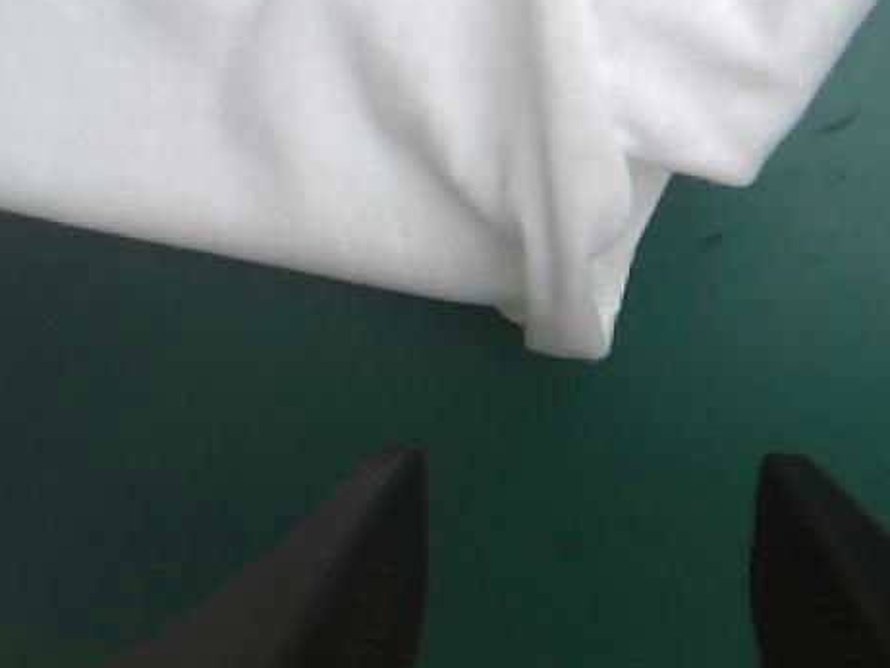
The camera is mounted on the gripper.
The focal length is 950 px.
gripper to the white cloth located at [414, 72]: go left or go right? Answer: Left.
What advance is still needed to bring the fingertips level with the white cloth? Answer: 6.5 centimetres.
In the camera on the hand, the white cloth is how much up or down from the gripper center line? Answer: Up: 4.7 centimetres.
